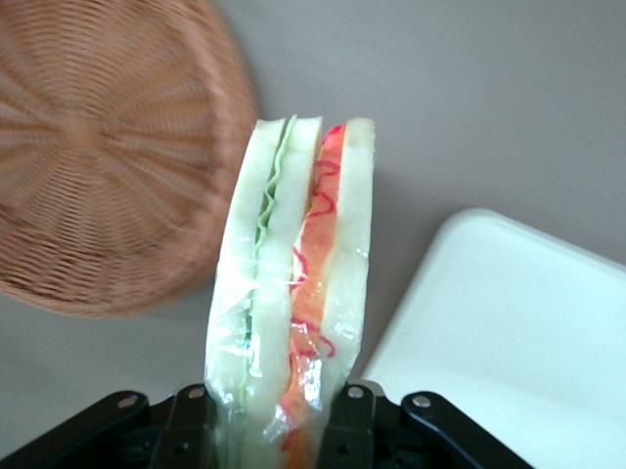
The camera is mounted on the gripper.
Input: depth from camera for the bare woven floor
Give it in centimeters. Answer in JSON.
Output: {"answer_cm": null}
Input: Find a sandwich. Give the pixel, then the depth in centimeters. Answer in JSON.
Output: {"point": [294, 283], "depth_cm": 11.2}
Input: How long would a straight line from pixel x=157, y=392 to the basket at x=99, y=147 be? Give it in centimeters. Answer in JSON.
Output: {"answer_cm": 25.6}
